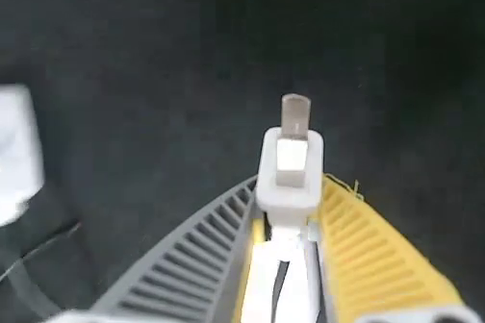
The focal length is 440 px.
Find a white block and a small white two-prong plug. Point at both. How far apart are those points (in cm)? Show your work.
White block: at (17, 150), depth ~ 21.0 cm
Small white two-prong plug: at (289, 168), depth ~ 10.9 cm
Difference in the image plane ~ 13.1 cm
Depth difference = 21.0 - 10.9 = 10.1 cm
Total distance = sqrt(difference in the image plane**2 + depth difference**2) = sqrt(13.1**2 + 10.1**2) = 16.5 cm
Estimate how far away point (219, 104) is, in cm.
18.3
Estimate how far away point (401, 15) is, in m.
0.160
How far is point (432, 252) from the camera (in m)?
0.176
